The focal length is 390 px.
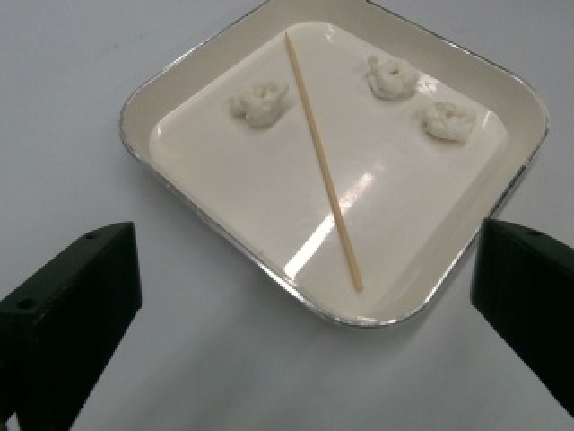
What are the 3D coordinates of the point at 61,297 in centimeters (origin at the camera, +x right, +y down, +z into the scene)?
(-3.9, 1.4, 6.4)

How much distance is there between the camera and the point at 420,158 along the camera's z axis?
0.182m

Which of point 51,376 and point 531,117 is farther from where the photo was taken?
point 531,117

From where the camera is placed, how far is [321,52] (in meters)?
0.215

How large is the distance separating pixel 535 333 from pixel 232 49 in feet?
0.595

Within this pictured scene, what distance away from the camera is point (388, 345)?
0.143m

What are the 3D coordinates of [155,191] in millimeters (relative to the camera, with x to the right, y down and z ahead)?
(-59, -11, 170)

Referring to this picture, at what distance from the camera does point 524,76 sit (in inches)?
8.55

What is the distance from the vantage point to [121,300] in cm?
8.6

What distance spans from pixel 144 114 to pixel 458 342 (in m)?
0.161

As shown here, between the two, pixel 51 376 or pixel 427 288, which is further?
pixel 427 288

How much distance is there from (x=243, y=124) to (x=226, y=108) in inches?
0.53

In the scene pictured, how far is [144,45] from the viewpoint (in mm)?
215

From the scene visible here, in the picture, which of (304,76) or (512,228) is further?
(304,76)

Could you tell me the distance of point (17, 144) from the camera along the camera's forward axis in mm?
178

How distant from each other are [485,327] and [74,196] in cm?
17.6

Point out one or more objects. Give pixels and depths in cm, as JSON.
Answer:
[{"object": "white tray", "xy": [460, 85], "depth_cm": 20.2}, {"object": "wooden skewer", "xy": [323, 164], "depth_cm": 17.6}]

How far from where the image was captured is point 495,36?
0.764 feet
